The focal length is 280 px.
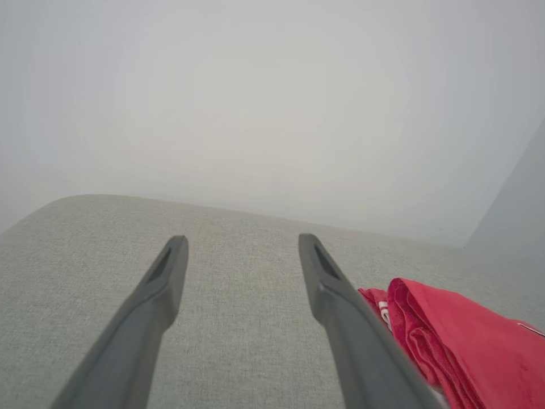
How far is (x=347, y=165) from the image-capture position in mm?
660

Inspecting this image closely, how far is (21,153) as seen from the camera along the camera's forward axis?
0.569 m

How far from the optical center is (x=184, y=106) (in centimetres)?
55.5

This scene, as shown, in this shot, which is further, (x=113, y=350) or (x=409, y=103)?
(x=409, y=103)

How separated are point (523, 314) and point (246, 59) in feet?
1.826

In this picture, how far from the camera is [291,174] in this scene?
25.79 inches

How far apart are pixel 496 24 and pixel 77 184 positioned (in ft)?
3.069

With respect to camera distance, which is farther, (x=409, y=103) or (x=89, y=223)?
(x=409, y=103)

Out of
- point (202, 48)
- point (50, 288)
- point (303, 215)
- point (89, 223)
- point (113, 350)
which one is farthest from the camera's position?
point (303, 215)

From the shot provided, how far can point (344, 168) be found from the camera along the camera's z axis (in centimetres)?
66.4

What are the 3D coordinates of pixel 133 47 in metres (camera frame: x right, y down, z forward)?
(-0.257, -0.292, 0.488)

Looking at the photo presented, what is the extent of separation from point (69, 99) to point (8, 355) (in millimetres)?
514

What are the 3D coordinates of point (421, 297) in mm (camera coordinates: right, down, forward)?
(130, 82, 257)

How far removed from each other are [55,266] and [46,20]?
1.528 ft

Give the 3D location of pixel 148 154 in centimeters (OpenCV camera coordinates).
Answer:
(-27.3, -11.0, 59.5)

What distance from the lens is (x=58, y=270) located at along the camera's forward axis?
0.271 metres

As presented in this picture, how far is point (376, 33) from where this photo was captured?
1.712ft

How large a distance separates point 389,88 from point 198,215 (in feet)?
1.518

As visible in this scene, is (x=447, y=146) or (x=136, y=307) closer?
(x=136, y=307)

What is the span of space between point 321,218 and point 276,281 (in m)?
0.431

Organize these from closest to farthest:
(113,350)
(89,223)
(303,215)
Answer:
(113,350)
(89,223)
(303,215)

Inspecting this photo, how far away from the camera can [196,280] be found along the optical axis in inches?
11.27

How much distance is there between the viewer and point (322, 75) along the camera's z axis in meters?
0.553
